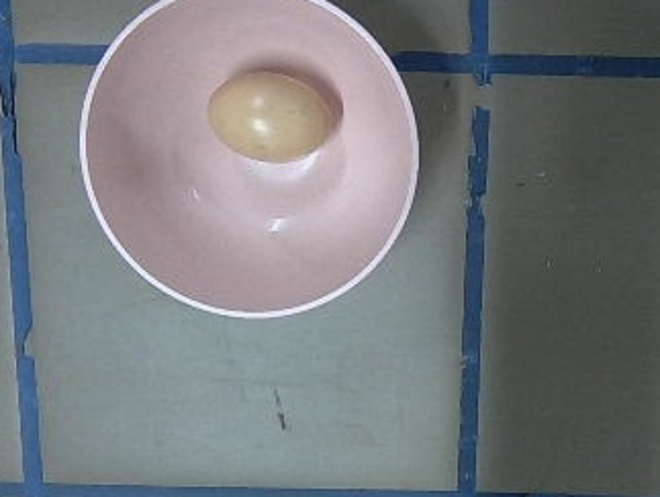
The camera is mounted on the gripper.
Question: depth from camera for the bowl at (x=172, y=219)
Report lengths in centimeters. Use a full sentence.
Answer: Seen from the camera, the bowl at (x=172, y=219) lies at a depth of 47.9 centimetres.

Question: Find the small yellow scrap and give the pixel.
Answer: This photo doesn't show any small yellow scrap.

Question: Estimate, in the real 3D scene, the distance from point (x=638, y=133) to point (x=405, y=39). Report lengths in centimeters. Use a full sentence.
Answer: The direct distance between point (x=638, y=133) and point (x=405, y=39) works out to 12.8 centimetres.

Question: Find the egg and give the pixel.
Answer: (x=268, y=115)

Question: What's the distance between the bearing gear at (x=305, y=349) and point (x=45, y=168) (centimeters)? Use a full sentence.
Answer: This photo doesn't show any bearing gear.

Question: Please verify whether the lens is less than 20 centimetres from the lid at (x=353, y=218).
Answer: This photo doesn't show any lid.

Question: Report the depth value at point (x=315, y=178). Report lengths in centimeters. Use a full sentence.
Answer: Looking through the camera, point (x=315, y=178) is about 48.7 centimetres away.

